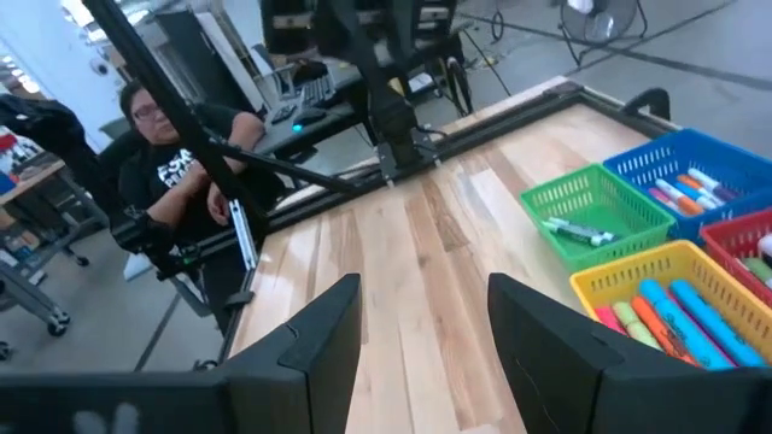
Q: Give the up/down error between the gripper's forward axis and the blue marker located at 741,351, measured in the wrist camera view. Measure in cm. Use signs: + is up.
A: -14.3
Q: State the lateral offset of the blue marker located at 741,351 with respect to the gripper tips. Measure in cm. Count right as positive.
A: 26.0
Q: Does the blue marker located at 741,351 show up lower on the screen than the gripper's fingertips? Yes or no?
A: Yes.
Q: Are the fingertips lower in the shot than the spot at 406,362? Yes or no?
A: No.
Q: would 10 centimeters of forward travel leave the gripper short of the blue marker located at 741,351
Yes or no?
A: Yes.
